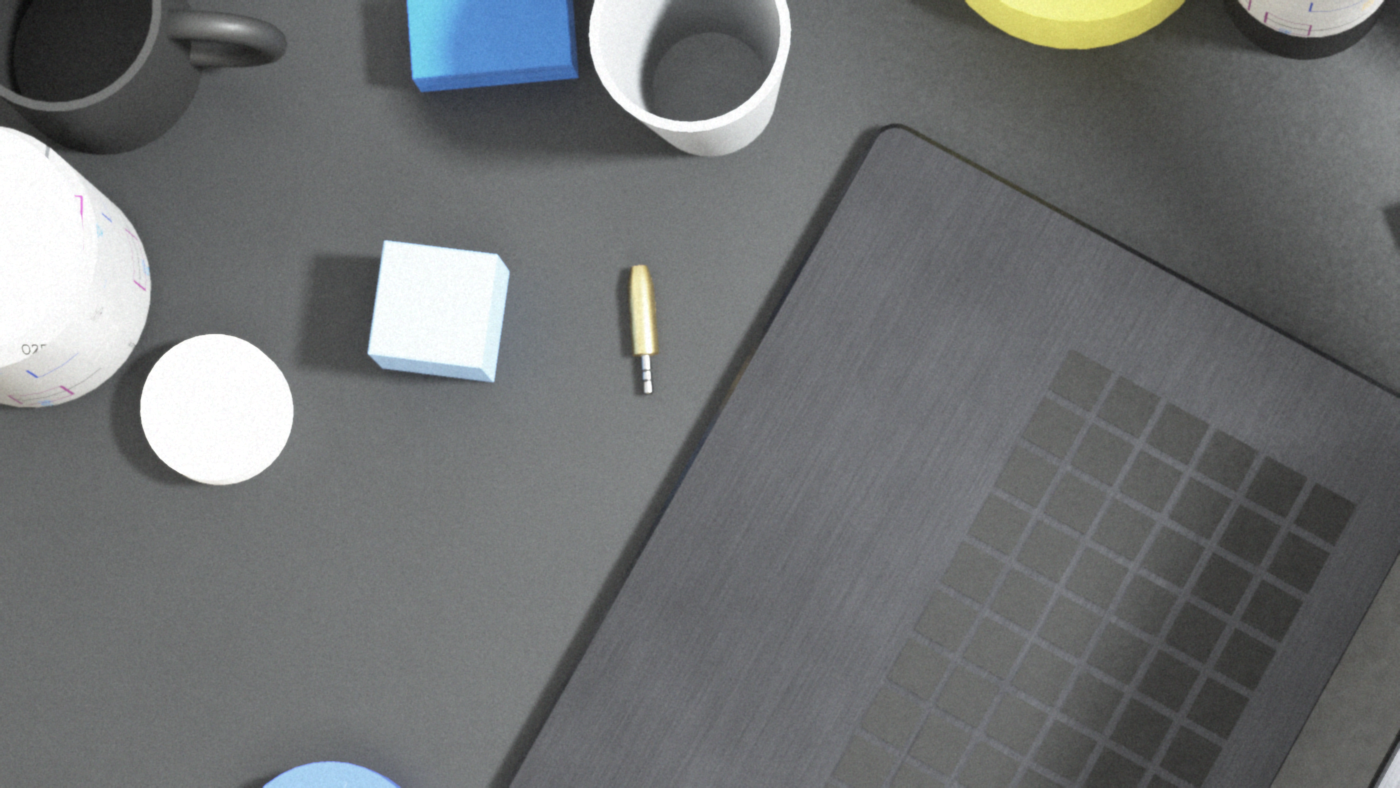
(1) So how far away from us is the cup @ (693, 66) in this picture?
Solution: From where the picture was taken, the cup @ (693, 66) is about 1.69m away.
(2) Tell me the distance from the camera to the cap @ (216, 409).
Solution: In camera coordinates, the cap @ (216, 409) has a depth of 1.67m.
(3) From this vantage point, how far off is the mug @ (104, 51)?
Solution: Judging by eye, the mug @ (104, 51) is 1.70m from the camera.
(4) Estimate, in the real 3D scene, the distance from the cup @ (693, 66) to the mug @ (104, 51).
Solution: Measured point to point, the cup @ (693, 66) and the mug @ (104, 51) are 0.21m apart.
